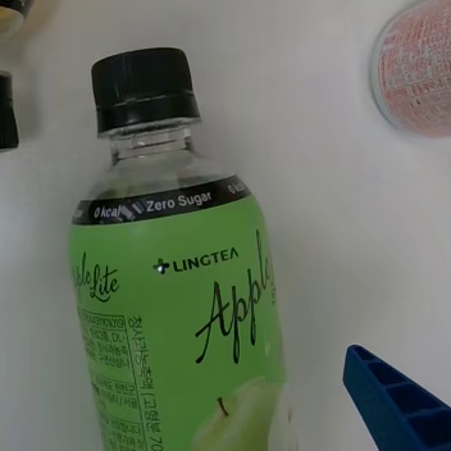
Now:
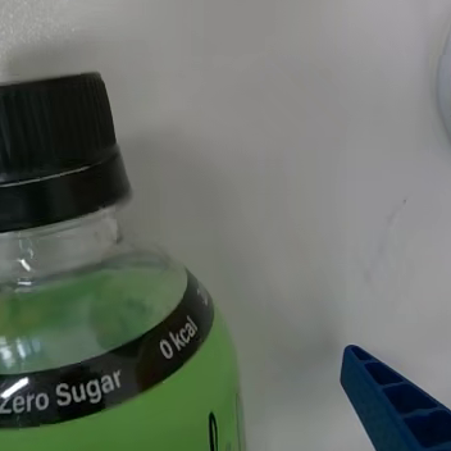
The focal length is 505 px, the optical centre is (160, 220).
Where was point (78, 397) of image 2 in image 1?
[190, 202]
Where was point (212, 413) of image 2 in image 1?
[257, 230]
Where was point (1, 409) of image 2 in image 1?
[149, 209]
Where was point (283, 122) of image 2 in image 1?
[275, 108]
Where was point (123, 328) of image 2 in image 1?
[207, 176]
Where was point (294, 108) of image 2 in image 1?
[281, 99]
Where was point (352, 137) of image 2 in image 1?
[318, 118]
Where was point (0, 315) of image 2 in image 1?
[137, 173]
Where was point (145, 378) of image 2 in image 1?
[222, 198]
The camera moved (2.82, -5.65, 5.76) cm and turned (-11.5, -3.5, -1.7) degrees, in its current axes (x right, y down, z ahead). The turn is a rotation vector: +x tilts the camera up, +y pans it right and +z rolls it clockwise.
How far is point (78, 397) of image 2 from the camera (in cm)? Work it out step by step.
Same point in image 1: (190, 202)
Lens distortion: small
Without the rotation = (190, 202) rotated by (11.5, 3.5, 1.7) degrees = (225, 99)
Disparity in y = 99 - 397 = -298 px
Pixels from centre = 99 - 220 = -121 px
Depth = (focal length * move down - pixels from centre * move ahead) / disparity = (505 * (-5.65) - (-121) * 5.76) / (-298) = (-2853.25 - (-696.96)) / (-298) = -2156.29 / (-298) = 7.2 cm
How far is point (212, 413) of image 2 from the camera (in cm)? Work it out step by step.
Same point in image 1: (257, 230)
Lens distortion: small
Without the rotation = (257, 230) rotated by (11.5, 3.5, 1.7) degrees = (293, 130)
Disparity in y = 130 - 413 = -283 px
Pixels from centre = 130 - 220 = -90 px
Depth = (focal length * move down - pixels from centre * move ahead) / disparity = (505 * (-5.65) - (-90) * 5.76) / (-283) = (-2853.25 - (-518.4)) / (-283) = -2334.85 / (-283) = 8.3 cm
